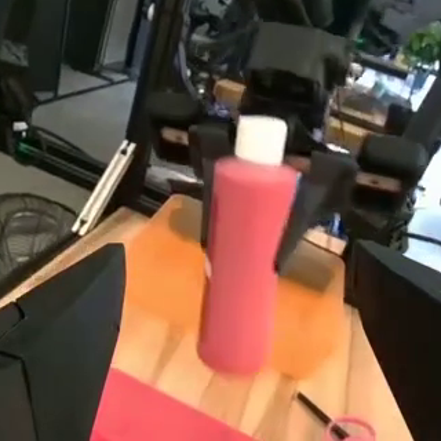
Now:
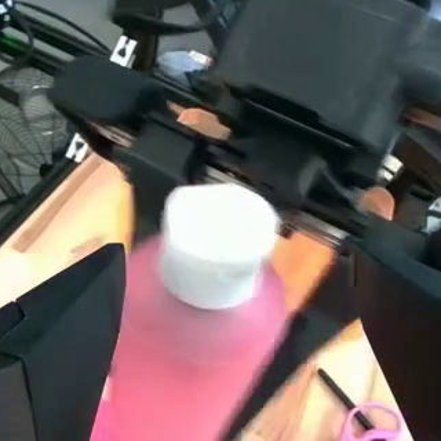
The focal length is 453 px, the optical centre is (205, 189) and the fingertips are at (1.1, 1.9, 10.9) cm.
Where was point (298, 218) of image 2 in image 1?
[287, 158]
